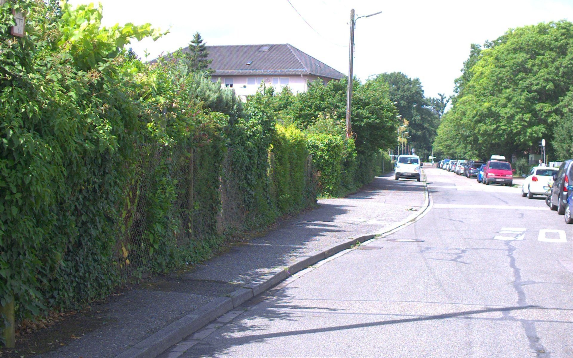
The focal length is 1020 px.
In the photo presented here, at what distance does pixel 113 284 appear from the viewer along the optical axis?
1002 cm

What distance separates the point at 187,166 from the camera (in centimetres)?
1311

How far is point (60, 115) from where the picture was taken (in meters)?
7.50

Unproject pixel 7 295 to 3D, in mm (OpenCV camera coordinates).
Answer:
(-1924, 832, 7114)

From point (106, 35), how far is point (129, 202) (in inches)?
71.9

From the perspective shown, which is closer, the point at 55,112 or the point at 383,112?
the point at 55,112

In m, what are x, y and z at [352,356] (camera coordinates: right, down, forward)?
(0.55, 1.46, 8.33)

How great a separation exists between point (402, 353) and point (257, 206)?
34.6ft

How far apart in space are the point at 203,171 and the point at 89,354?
679 centimetres

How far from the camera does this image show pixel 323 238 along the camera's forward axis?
19.1 meters

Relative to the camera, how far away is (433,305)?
11.3 meters

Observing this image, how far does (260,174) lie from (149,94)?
27.5 feet

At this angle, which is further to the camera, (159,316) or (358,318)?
(358,318)

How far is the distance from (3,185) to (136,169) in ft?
11.8

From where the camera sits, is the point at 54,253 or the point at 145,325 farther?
the point at 145,325

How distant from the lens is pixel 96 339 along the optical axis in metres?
8.17

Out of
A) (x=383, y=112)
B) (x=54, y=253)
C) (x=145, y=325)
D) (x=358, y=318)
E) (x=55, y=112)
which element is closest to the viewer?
(x=55, y=112)

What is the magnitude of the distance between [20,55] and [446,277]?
8.31 m

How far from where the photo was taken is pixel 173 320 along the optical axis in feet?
30.1

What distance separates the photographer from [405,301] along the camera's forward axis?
11.6 meters

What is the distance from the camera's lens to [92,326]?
28.4ft

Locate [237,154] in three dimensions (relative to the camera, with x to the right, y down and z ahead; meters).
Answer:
(-0.78, -0.34, 16.83)

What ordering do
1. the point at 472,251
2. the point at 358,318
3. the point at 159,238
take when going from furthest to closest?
the point at 472,251 → the point at 159,238 → the point at 358,318
